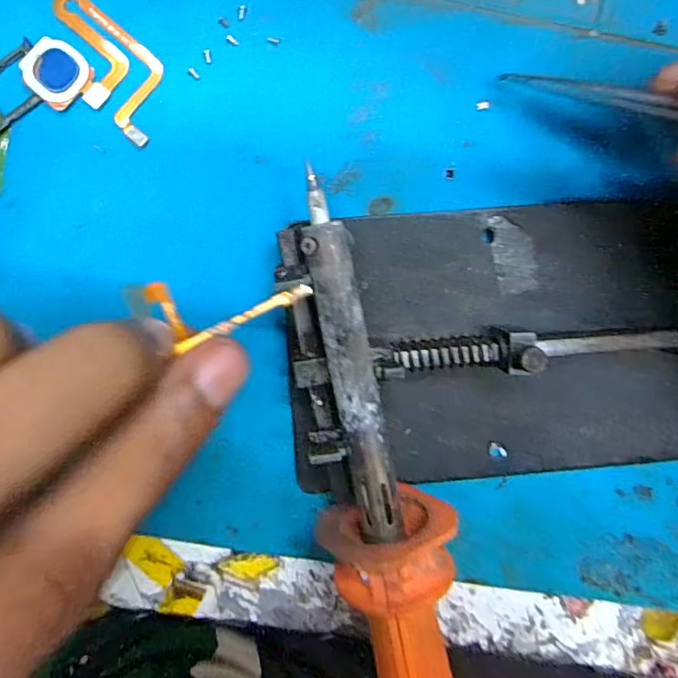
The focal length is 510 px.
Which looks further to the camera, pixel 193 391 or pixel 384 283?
pixel 384 283

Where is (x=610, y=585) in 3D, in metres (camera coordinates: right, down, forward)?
(0.081, 0.072, 0.180)

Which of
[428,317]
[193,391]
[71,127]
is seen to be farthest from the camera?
[428,317]

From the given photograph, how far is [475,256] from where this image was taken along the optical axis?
0.491 ft

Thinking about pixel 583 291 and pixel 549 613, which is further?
pixel 549 613

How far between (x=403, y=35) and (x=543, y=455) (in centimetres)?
12.9

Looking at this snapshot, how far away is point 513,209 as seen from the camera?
5.78 inches

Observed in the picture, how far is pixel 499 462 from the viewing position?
0.165 m

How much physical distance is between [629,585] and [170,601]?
13.9 centimetres

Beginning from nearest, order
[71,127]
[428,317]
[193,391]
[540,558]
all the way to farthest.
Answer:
[193,391] < [71,127] < [428,317] < [540,558]

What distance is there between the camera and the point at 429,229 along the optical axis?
14.7 centimetres

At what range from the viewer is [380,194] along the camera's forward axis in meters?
0.143

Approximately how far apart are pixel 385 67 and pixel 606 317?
0.097 m

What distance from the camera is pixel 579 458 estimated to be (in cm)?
16.8

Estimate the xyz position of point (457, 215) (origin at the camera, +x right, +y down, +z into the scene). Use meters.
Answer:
(0.034, -0.037, 0.146)

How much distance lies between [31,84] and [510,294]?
0.480 feet

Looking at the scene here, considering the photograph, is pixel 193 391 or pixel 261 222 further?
pixel 261 222

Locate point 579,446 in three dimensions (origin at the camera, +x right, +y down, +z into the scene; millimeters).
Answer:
(70, 29, 168)

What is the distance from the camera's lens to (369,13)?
0.425 ft

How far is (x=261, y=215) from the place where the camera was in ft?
0.456

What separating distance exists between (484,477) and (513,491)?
0.034 ft

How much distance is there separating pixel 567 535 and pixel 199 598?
0.112 metres

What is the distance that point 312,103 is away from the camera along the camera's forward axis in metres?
0.134
